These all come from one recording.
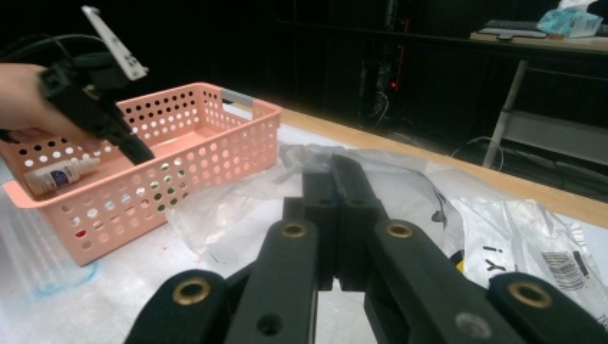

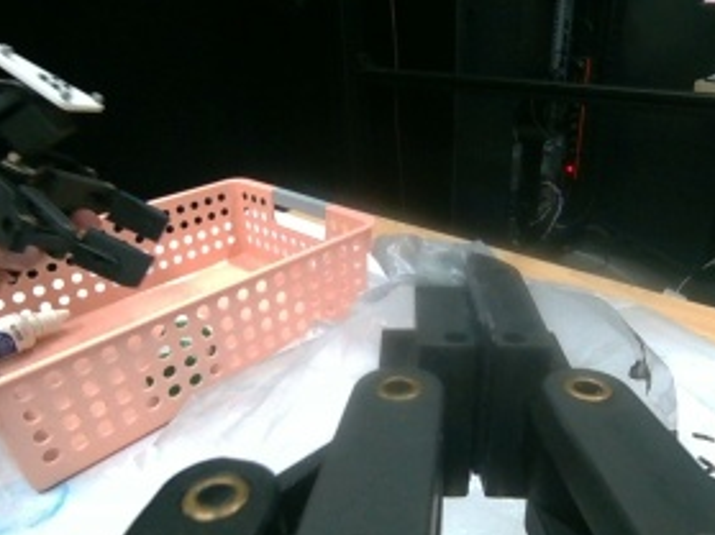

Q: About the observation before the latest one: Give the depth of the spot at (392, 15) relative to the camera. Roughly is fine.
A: 190 cm
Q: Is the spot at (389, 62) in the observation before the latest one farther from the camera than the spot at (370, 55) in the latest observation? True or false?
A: true
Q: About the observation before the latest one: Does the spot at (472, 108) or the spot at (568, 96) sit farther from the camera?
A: the spot at (472, 108)
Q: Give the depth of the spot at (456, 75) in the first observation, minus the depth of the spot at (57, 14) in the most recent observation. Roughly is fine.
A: 65 cm
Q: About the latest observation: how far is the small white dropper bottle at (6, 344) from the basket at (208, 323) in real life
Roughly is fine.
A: 19 cm
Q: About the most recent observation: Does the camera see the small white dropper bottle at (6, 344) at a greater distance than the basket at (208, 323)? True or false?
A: true
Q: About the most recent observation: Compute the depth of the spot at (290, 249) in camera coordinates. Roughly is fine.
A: 54 cm
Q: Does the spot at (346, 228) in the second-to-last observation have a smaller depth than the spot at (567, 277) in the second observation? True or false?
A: true
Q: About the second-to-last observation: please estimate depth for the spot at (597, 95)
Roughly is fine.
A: 128 cm
